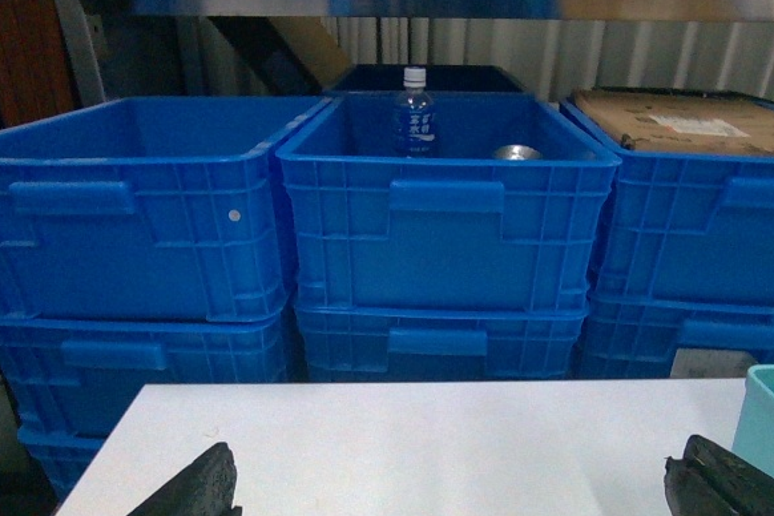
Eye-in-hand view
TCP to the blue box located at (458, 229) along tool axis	41 cm.
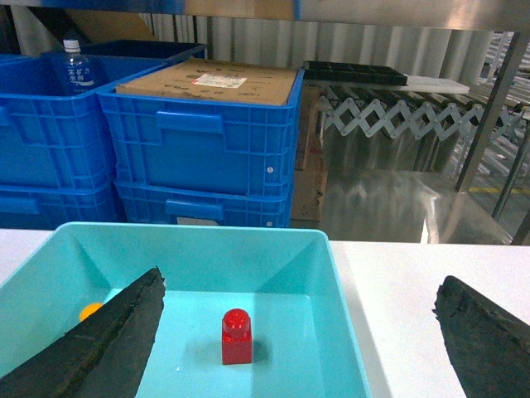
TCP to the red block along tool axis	14 cm.
